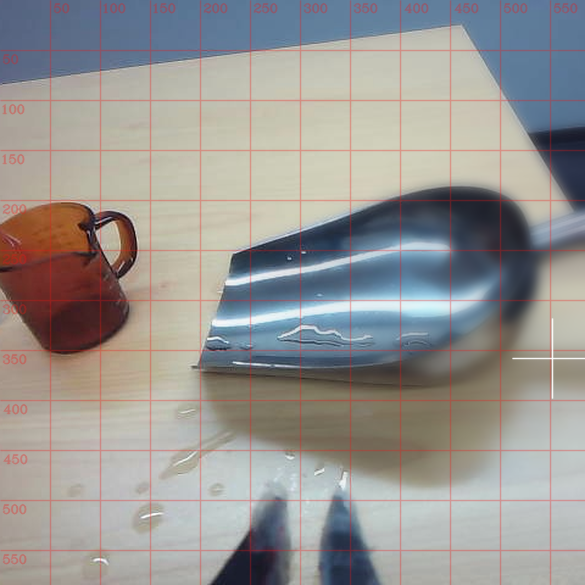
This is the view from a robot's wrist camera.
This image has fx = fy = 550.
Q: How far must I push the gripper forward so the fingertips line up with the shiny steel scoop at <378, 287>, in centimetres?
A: Approx. 18.4cm.
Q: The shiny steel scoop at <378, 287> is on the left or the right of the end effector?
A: Right.
